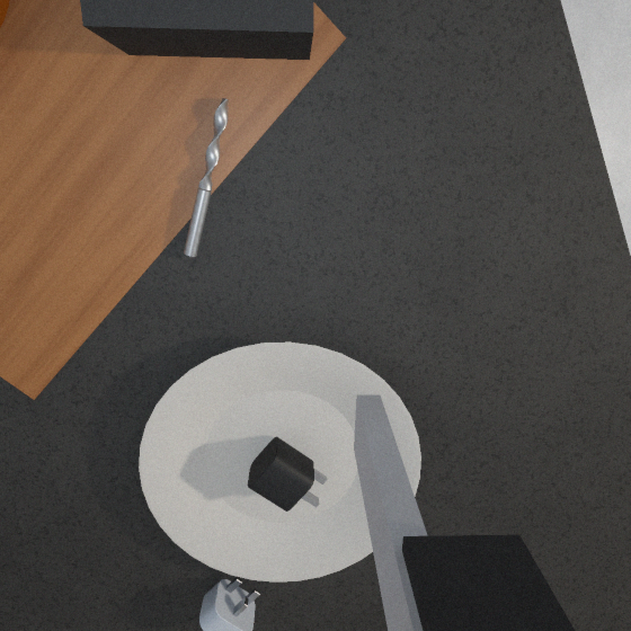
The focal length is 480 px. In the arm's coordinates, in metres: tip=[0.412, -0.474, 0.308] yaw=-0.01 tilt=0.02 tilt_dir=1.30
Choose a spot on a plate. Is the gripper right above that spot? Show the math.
Plate: at (233, 429)
Going straight down, the gripper lands at: (249, 234)
Error right in the image ≈ -0.016 m
Error up in the image ≈ -0.162 m
Image right, in the arm's axes = (cos(yaw), sin(yaw)) = (cos(-0.01), sin(-0.01)) = (1.000, -0.010)
Image up, in the arm's axes = (-sin(yaw), cos(yaw)) = (0.010, 1.000)
Move = error right * image right + error up * image up = -0.016 * (1.000, -0.010) + (-0.162) * (0.010, 1.000) = (-0.018, -0.162) m
New position = tip + move = (0.412, -0.474) + (-0.018, -0.162) = (0.394, -0.636) m
Length of the move = sqrt((-0.018)^2 + (-0.162)^2) = 0.163 m
Lined up (within 0.02 m)? 0.163 >= 0.02, so no
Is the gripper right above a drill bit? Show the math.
Drill bit: at (206, 183)
Going straight down, the gripper lands at: (249, 234)
Error right in the image ≈ -0.028 m
Error up in the image ≈ 0.037 m
Image right, in the arm's axes = (cos(yaw), sin(yaw)) = (cos(-0.01), sin(-0.01)) = (1.000, -0.010)
Image up, in the arm's axes = (-sin(yaw), cos(yaw)) = (0.010, 1.000)
Move = error right * image right + error up * image up = -0.028 * (1.000, -0.010) + 0.037 * (0.010, 1.000) = (-0.028, 0.037) m
New position = tip + move = (0.412, -0.474) + (-0.028, 0.037) = (0.384, -0.437) m
Length of the move = sqrt((-0.028)^2 + 0.037^2) = 0.046 m
Lined up (within 0.02 m)? 0.046 >= 0.02, so no
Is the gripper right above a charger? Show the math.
Charger: at (284, 476)
Going straight down, the gripper lands at: (249, 234)
Error right in the image ≈ 0.027 m
Error up in the image ≈ -0.182 m
Image right, in the arm's axes = (cos(yaw), sin(yaw)) = (cos(-0.01), sin(-0.01)) = (1.000, -0.010)
Image up, in the arm's axes = (-sin(yaw), cos(yaw)) = (0.010, 1.000)
Move = error right * image right + error up * image up = 0.027 * (1.000, -0.010) + (-0.182) * (0.010, 1.000) = (0.025, -0.182) m
New position = tip + move = (0.412, -0.474) + (0.025, -0.182) = (0.437, -0.656) m
Length of the move = sqrt(0.025^2 + (-0.182)^2) = 0.184 m
Lined up (within 0.02 m)? 0.184 >= 0.02, so no
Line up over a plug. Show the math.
Plug: at (228, 607)
Going straight down, the gripper lands at: (249, 234)
Error right in the image ≈ -0.024 m
Error up in the image ≈ -0.330 m
Image right, in the arm's axes = (cos(yaw), sin(yaw)) = (cos(-0.01), sin(-0.01)) = (1.000, -0.010)
Image up, in the arm's axes = (-sin(yaw), cos(yaw)) = (0.010, 1.000)
Move = error right * image right + error up * image up = -0.024 * (1.000, -0.010) + (-0.330) * (0.010, 1.000) = (-0.027, -0.330) m
New position = tip + move = (0.412, -0.474) + (-0.027, -0.330) = (0.385, -0.804) m
Length of the move = sqrt((-0.027)^2 + (-0.330)^2) = 0.331 m
Lined up to begin with (within 0.02 m)? 0.331 >= 0.02, so no
